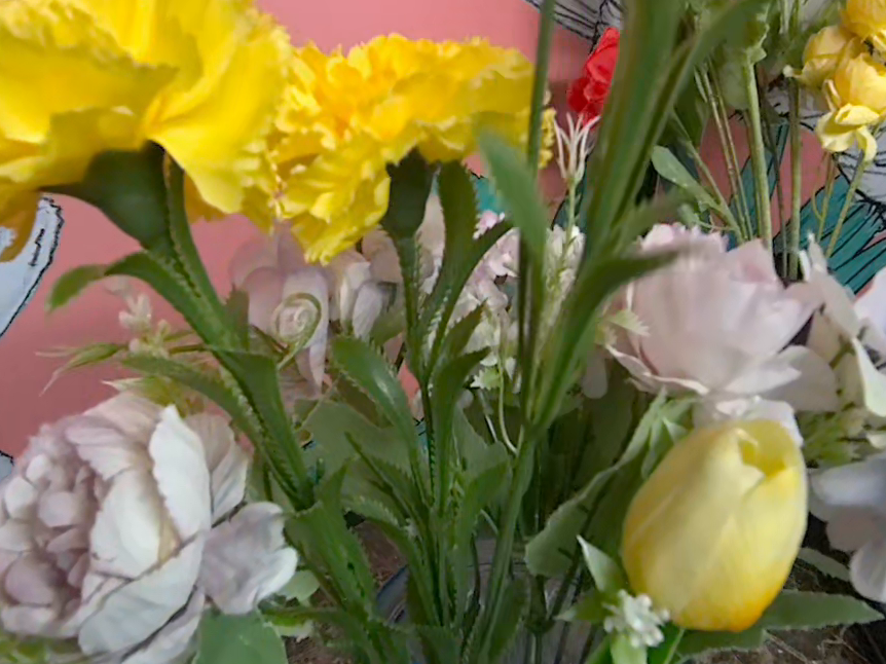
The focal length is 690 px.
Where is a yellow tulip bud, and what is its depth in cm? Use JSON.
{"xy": [716, 518], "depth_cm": 13.5}
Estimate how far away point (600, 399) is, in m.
0.170
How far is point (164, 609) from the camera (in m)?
0.133
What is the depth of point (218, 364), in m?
0.156
